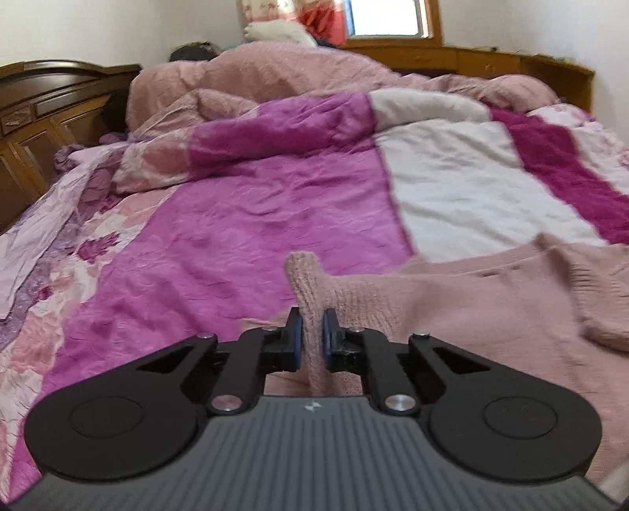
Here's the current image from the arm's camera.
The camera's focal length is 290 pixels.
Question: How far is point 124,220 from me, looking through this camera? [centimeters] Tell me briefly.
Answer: In camera coordinates, point 124,220 has a depth of 49 cm.

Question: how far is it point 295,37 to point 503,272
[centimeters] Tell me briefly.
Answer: In the real scene, point 295,37 and point 503,272 are separated by 221 cm, point to point.

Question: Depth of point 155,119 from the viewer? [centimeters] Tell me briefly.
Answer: The depth of point 155,119 is 72 cm.

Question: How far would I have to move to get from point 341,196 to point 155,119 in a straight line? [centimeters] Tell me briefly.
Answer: The real-world distance between point 341,196 and point 155,119 is approximately 67 cm.

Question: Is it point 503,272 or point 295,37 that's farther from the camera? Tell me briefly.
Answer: Checking point 503,272 against point 295,37, the farther from the camera turns out to be point 295,37.

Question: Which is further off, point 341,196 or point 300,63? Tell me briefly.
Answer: In this photo, of point 341,196 and point 300,63, the more distant one is point 300,63.

